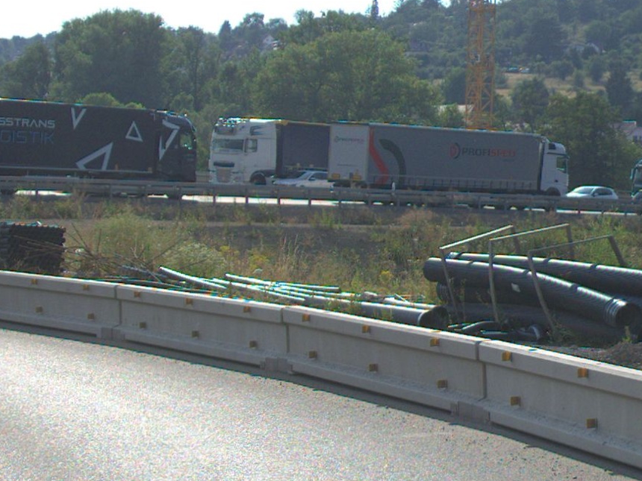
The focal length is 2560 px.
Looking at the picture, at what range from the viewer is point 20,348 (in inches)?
909

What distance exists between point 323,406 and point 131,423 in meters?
1.53

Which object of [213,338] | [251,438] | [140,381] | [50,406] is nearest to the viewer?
[251,438]

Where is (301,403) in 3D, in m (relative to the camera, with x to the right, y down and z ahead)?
(-0.13, 1.10, 17.55)

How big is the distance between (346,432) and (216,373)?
4.60 meters

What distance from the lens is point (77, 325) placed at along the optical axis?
24871 millimetres

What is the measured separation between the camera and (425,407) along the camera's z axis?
17.2 meters

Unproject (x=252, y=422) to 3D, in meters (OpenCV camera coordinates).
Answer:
(-0.44, 1.16, 16.48)

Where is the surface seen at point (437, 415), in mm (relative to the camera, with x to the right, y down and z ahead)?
(764, 1146, 16832)

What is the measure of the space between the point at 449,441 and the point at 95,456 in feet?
6.95

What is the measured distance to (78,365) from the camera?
21020 millimetres

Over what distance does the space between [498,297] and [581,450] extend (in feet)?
71.8

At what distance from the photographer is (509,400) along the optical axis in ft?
52.7

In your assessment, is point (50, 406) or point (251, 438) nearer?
point (251, 438)

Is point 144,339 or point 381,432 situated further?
point 144,339

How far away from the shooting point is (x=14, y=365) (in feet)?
69.2

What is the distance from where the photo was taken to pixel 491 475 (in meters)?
13.5

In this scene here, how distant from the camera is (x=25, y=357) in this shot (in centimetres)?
2189

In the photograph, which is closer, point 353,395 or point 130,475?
point 130,475

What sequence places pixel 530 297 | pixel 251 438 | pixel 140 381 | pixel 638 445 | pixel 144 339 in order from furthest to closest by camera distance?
pixel 530 297 → pixel 144 339 → pixel 140 381 → pixel 251 438 → pixel 638 445

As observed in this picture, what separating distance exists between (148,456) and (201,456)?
1.04 feet

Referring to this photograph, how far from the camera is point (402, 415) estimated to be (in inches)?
662

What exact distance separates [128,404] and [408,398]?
1.92 metres
